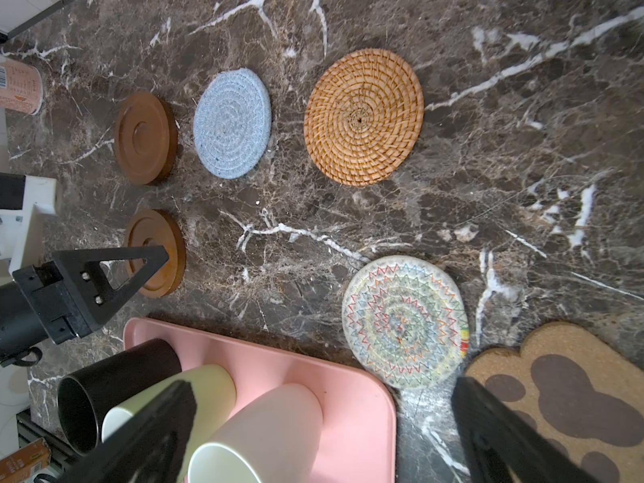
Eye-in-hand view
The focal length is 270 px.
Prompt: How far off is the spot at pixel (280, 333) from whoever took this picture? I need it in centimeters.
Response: 29.0 centimeters

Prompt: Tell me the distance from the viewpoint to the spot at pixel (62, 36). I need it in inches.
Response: 16.6 inches

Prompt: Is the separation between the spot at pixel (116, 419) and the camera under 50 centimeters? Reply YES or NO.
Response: YES

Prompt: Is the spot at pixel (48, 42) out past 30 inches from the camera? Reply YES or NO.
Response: NO

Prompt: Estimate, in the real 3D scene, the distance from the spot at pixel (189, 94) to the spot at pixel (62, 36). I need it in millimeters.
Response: 300 millimeters

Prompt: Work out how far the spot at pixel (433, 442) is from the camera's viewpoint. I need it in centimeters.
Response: 23.4 centimeters

